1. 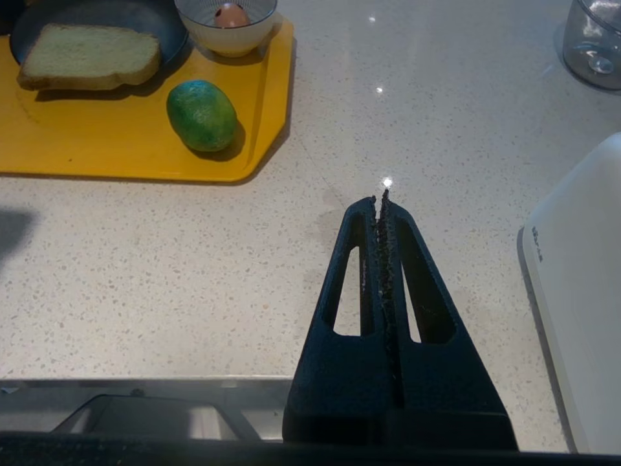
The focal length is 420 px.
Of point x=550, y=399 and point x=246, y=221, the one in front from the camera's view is point x=550, y=399.
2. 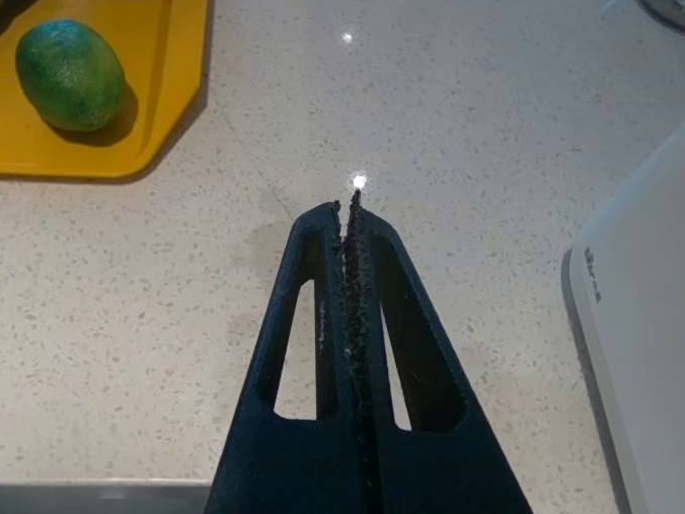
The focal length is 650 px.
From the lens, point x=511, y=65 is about twenty inches away.
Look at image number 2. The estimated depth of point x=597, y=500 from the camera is thirteen inches.
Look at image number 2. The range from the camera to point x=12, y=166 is fifteen inches.
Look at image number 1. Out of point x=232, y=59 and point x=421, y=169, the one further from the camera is point x=232, y=59.
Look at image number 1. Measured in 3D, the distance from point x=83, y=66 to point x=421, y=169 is fifteen inches.
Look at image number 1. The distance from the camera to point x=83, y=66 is eighteen inches.
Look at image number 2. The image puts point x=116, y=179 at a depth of sixteen inches.
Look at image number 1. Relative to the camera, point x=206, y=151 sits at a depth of seventeen inches.
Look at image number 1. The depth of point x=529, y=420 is twelve inches.
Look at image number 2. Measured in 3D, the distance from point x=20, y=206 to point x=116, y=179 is two inches.
